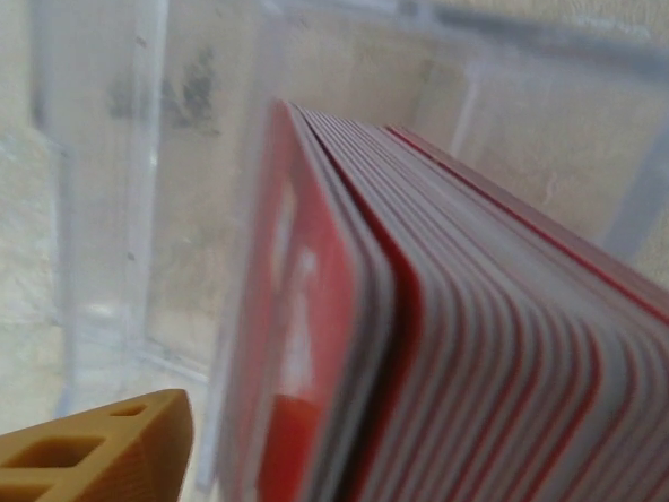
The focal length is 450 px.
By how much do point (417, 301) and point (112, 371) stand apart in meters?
0.127

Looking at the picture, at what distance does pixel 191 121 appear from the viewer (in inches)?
4.25

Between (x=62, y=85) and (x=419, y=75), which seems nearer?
(x=419, y=75)

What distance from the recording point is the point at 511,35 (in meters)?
0.083

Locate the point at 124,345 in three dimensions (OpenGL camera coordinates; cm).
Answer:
(-6.7, -3.0, -14.2)

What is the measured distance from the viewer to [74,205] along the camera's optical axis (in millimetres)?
128

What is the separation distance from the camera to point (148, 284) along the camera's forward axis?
0.428ft

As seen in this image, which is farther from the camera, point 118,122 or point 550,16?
point 118,122

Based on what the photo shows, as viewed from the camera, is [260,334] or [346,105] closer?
[346,105]

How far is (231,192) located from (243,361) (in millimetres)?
49

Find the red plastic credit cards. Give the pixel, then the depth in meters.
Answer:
[433,353], 0.059 meters

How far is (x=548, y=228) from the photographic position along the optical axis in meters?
0.091

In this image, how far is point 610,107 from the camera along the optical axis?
83mm

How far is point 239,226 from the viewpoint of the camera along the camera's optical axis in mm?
115

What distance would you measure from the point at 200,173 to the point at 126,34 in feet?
0.118

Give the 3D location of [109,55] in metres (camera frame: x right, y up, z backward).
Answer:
(-0.055, 0.047, -0.108)

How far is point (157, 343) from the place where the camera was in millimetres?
138

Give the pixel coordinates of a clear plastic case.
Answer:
(207, 150)

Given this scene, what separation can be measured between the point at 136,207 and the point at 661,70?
123 millimetres
